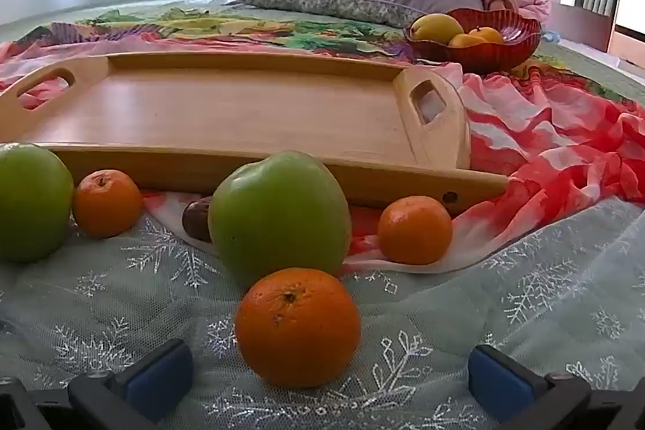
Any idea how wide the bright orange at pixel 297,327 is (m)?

0.039 m

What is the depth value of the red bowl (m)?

0.533 m

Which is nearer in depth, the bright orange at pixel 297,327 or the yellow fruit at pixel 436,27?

the bright orange

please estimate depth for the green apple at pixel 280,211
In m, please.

0.152 m

